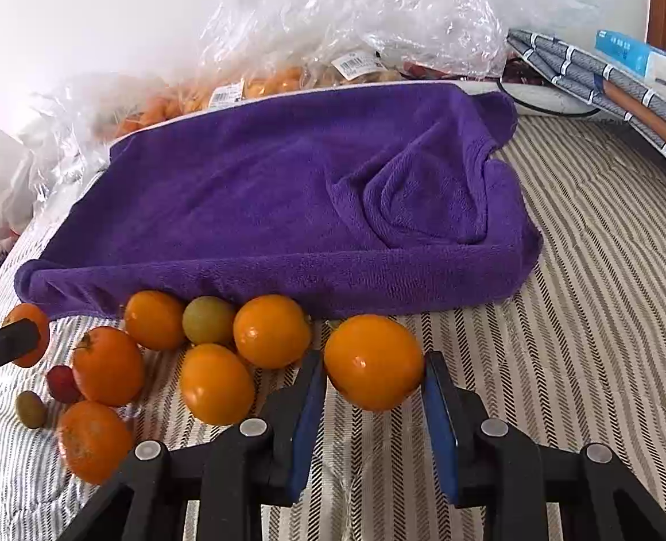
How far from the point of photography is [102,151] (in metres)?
0.345

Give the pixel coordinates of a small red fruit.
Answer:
(61, 383)

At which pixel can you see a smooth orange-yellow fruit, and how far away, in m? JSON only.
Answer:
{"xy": [374, 362], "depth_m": 0.100}

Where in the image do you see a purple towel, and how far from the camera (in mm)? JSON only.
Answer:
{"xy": [281, 201], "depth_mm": 233}

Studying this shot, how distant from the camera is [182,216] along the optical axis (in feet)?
0.818

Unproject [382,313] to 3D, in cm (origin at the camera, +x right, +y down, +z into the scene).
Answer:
(2.3, 2.0, 16.2)

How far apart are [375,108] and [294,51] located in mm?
179

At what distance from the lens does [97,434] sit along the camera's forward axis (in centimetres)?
12.0

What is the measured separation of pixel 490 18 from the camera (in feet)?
0.759

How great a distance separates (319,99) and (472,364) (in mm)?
254

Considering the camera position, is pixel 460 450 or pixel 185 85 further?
pixel 185 85

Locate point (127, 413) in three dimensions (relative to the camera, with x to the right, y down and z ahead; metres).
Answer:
(-0.111, 0.074, 0.154)

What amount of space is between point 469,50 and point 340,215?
0.210 metres

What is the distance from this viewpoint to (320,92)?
28.7cm

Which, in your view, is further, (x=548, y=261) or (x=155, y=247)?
(x=155, y=247)

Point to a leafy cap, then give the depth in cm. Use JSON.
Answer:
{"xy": [108, 366], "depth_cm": 14.1}

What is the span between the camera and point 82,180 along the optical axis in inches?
13.49

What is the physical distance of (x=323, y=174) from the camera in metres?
0.240

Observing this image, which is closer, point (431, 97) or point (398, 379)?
point (398, 379)

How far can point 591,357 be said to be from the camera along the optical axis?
4.93 inches

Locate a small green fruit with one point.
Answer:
(30,408)

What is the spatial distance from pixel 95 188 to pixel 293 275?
24.9 cm
